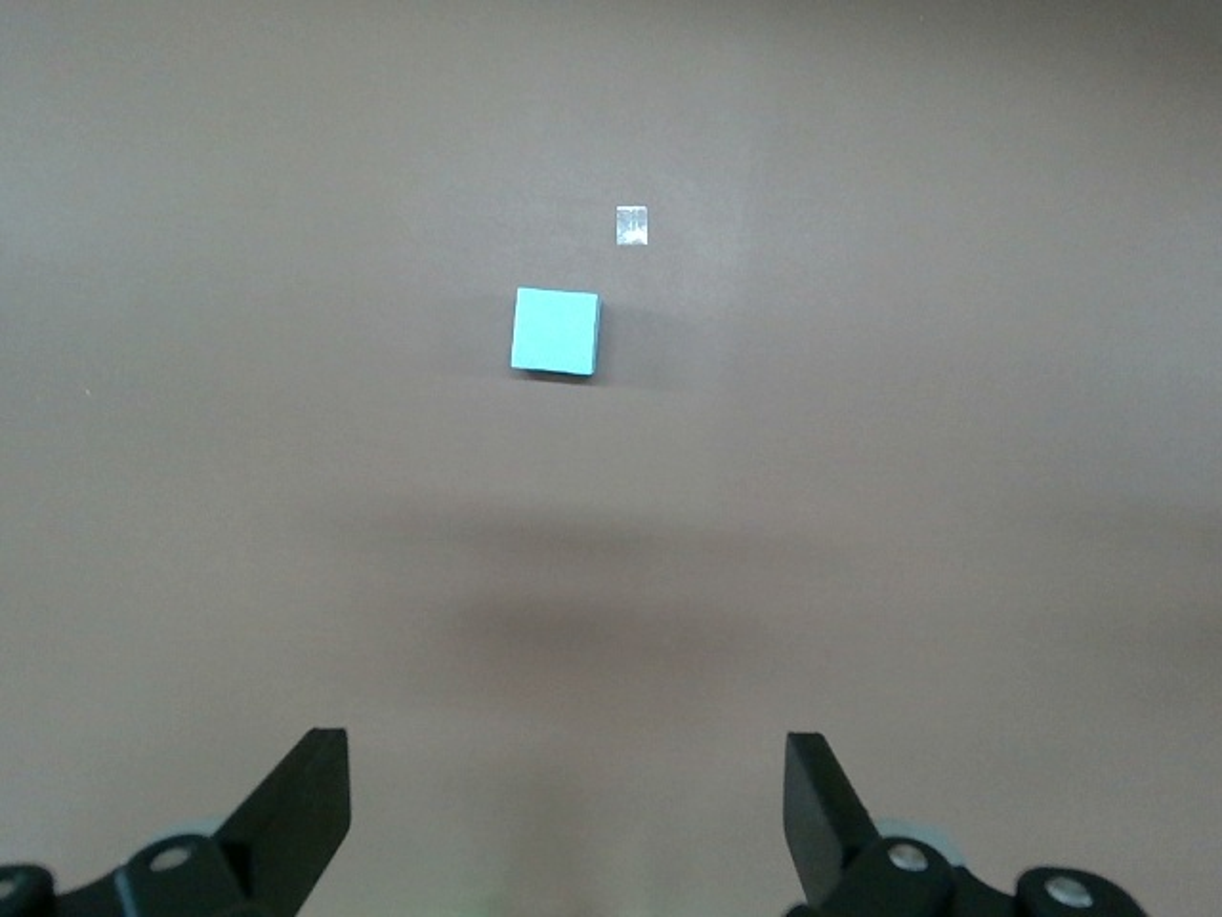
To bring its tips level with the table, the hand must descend 46.2cm.
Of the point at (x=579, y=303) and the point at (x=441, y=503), the point at (x=441, y=503) is lower.
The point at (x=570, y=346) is 5.0cm above the table.
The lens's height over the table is 61.4cm.
